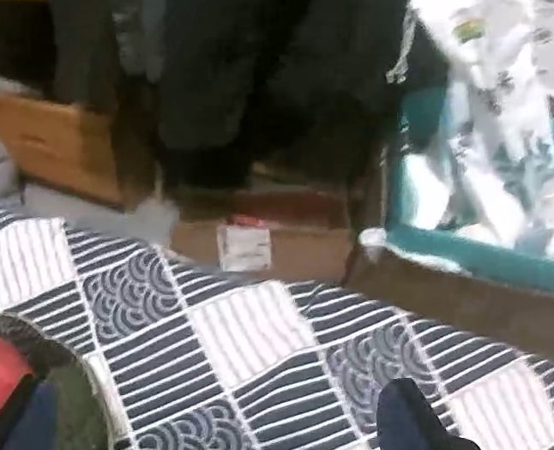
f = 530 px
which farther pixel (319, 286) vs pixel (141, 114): pixel (141, 114)
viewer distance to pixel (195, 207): 86.0 cm
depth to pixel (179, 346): 37.4 cm
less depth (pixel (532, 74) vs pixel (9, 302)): pixel (9, 302)
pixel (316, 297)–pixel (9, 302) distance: 25.2 cm
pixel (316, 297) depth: 40.1 cm
